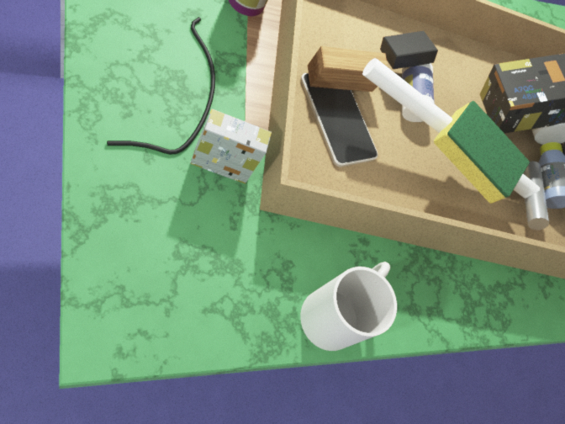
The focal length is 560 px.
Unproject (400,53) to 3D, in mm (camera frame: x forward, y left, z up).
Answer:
(780, -163, 219)

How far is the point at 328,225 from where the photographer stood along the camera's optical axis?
2.319 feet

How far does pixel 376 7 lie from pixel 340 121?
0.802ft

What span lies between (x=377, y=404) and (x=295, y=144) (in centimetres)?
93.3

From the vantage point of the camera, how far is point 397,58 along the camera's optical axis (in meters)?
0.780

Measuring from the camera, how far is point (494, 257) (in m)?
0.760

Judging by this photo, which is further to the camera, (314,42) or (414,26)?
(414,26)

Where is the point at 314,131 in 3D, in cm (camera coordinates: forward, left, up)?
(75.3, -4.3, 10.7)

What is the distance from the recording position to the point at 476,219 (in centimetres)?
79.2

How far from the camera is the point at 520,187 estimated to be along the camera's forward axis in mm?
794

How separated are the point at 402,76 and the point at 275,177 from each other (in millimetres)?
303

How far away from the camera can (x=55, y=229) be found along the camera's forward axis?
1321 mm

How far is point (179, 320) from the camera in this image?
599mm

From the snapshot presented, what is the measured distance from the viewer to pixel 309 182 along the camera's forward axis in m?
0.719

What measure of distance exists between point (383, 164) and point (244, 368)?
33.9cm
